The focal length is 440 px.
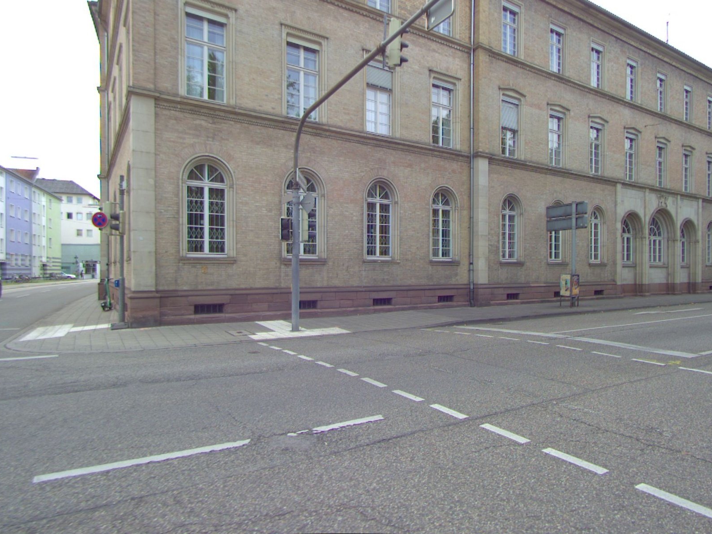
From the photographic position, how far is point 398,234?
52.6 ft

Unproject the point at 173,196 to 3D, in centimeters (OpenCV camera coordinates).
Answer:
(-500, -185, 1187)

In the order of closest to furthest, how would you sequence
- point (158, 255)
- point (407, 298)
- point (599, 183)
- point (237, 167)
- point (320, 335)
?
point (320, 335) < point (158, 255) < point (237, 167) < point (407, 298) < point (599, 183)

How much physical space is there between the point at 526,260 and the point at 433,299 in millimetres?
5499

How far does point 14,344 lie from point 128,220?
145 inches

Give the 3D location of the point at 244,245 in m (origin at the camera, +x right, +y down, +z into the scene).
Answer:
(-3.31, -0.62, 12.94)

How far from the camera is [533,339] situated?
369 inches

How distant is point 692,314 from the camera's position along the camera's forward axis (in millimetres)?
14325

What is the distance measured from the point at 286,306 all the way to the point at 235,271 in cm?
191

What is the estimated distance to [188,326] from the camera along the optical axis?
11549 mm

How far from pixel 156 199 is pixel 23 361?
533 cm

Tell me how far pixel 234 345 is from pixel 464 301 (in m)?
11.0

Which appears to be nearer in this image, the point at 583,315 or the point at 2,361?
the point at 2,361

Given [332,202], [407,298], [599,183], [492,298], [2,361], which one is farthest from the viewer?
[599,183]

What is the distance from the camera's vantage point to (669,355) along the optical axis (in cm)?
802

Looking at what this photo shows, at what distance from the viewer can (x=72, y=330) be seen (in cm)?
1121

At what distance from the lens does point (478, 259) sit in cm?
1774

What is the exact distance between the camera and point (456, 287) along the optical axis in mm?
17526

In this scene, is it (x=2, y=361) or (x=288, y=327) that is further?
(x=288, y=327)

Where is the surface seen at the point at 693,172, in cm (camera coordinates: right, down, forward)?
(2134, -573, 2829)

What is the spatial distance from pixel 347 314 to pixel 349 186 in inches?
164

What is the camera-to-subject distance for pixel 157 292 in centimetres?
1166

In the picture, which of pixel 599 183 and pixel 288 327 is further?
pixel 599 183
